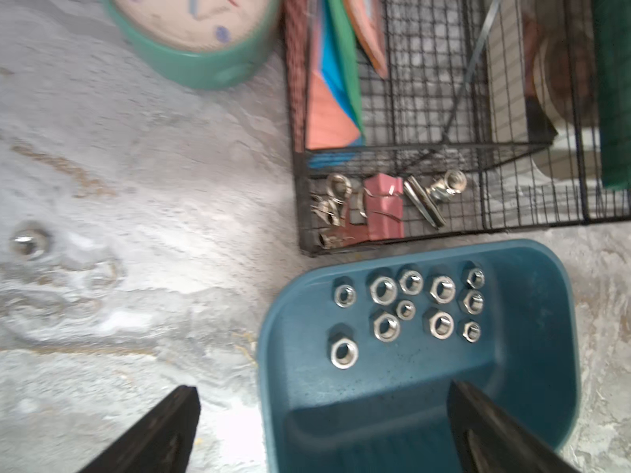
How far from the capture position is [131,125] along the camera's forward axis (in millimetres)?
208

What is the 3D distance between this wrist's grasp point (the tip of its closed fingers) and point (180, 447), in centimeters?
4.7

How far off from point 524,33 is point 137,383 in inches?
15.50

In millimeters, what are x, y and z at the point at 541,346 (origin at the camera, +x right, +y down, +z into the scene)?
(188, 85, 212)

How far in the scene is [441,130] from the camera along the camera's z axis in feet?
0.829

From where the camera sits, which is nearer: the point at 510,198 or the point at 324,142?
the point at 324,142

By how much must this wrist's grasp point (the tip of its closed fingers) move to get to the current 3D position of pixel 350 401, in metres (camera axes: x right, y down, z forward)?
(0.028, 0.083, 0.135)

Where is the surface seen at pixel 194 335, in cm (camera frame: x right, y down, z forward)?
(-9.6, 7.4, 21.2)

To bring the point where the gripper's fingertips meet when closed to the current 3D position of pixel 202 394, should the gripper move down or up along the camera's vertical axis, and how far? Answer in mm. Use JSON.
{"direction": "down", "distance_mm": 66}

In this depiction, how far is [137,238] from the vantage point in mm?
206

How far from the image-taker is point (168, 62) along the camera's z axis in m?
0.189

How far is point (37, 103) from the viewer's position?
0.649 ft

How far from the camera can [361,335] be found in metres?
0.232

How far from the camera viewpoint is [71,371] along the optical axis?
0.645 ft

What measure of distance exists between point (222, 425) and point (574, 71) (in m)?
0.340

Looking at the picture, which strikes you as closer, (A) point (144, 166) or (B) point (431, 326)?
(A) point (144, 166)

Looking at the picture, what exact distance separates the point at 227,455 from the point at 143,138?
245 millimetres

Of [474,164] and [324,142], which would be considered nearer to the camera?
[324,142]

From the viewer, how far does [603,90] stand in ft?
0.502

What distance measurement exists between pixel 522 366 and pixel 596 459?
0.606 ft

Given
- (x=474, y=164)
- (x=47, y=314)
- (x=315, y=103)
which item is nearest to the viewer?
(x=315, y=103)

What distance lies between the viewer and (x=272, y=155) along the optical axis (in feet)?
0.741

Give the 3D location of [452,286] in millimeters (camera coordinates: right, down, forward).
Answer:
(125, 43, 238)

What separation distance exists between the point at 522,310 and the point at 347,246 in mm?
164

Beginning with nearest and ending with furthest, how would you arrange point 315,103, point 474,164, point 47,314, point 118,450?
point 118,450 → point 315,103 → point 47,314 → point 474,164

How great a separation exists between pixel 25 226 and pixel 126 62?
0.438 feet

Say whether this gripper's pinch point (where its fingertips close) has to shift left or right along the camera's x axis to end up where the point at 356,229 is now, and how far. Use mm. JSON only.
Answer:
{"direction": "right", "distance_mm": 31}
